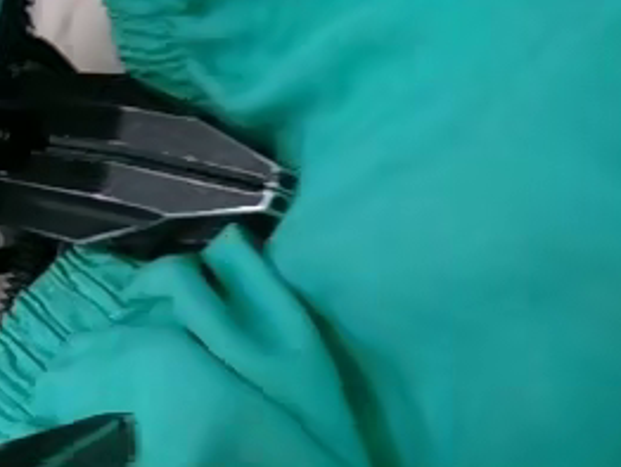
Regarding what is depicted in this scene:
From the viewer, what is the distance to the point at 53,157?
0.18 metres

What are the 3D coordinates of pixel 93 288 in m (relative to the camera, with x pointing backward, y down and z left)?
(-0.169, 0.010, 0.039)

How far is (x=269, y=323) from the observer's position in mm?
120

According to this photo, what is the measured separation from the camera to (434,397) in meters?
0.10

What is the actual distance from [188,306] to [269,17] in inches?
1.71

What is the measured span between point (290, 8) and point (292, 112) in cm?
1.5

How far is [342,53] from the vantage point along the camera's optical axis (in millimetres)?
130

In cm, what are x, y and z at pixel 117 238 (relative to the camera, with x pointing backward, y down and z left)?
(-16.8, 0.1, 3.4)

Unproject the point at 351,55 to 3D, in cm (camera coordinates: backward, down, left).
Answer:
(-12.9, -2.4, -0.6)

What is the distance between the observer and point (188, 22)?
0.521ft

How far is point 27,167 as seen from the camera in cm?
18.2

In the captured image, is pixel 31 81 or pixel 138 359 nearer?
pixel 138 359

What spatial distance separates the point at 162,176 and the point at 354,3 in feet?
0.17

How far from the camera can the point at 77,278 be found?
17.4cm

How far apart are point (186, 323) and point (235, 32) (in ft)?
0.15

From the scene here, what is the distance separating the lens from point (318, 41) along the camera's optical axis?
13.3 cm

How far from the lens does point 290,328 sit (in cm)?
11.7

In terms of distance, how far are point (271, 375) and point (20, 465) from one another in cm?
4.0
